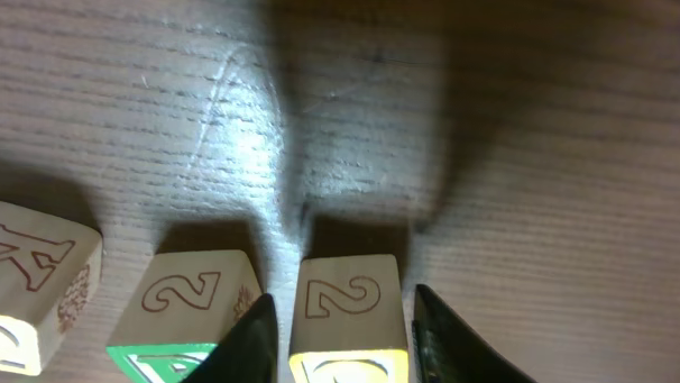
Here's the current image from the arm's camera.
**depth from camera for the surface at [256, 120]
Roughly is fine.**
0.08 meters

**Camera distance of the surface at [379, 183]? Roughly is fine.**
0.09 meters

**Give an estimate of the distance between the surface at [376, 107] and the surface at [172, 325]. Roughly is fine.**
0.07 meters

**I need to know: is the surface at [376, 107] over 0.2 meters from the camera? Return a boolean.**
False

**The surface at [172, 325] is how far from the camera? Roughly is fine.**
0.09 meters

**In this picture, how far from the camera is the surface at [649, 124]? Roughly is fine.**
0.08 meters

